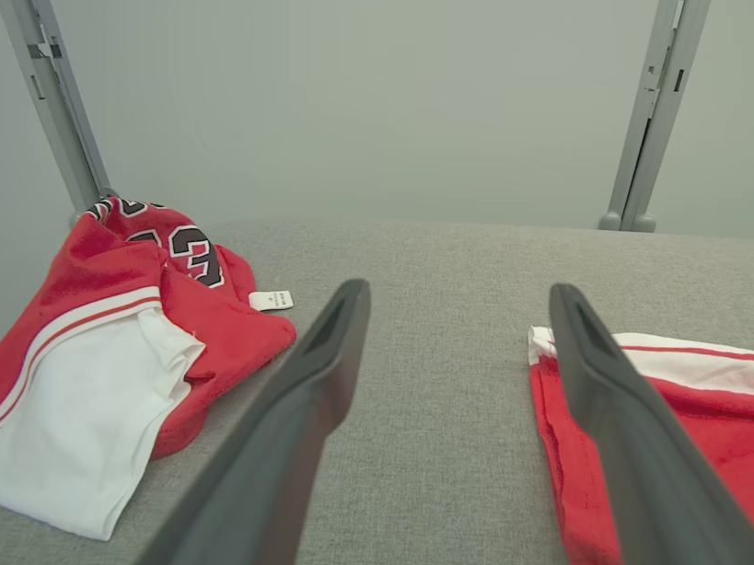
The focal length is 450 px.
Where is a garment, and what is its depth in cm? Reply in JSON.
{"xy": [137, 337], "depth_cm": 27.3}
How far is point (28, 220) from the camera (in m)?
0.635
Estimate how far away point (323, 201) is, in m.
0.862
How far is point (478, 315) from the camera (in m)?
0.352
